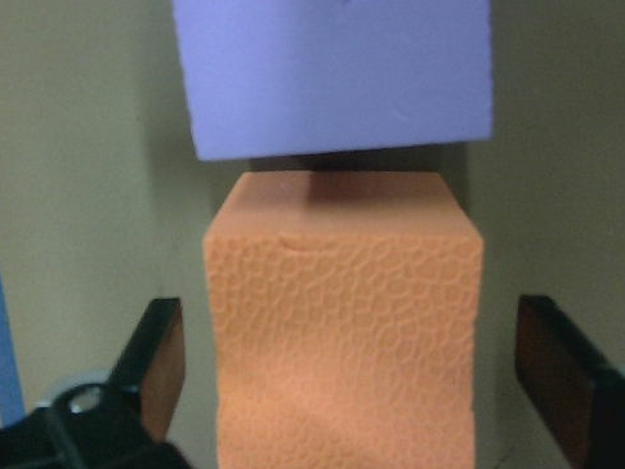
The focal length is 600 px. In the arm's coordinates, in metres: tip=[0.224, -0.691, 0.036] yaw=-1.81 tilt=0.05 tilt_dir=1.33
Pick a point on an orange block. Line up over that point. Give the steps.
Orange block: at (343, 273)
Going straight down, the gripper lands at: (350, 314)
Offset right in the picture ≈ -0.001 m
Offset up in the picture ≈ 0.020 m
Picture right, in the arm's axes = (cos(yaw), sin(yaw)) = (cos(-1.81), sin(-1.81)) = (-0.237, -0.972)
Picture up, in the arm's axes = (-sin(yaw), cos(yaw)) = (0.972, -0.237)
Move = offset right × picture right + offset up × picture up = -0.001 × (-0.237, -0.972) + 0.020 × (0.972, -0.237) = (0.020, -0.004) m
Target = tip + move = (0.224, -0.691) + (0.020, -0.004) = (0.244, -0.695) m
Length of the move = √(0.020² + (-0.004)²) = 0.02040 m
Lined up already (within 0.02 m)? 0.02040 ≥ 0.02, so no
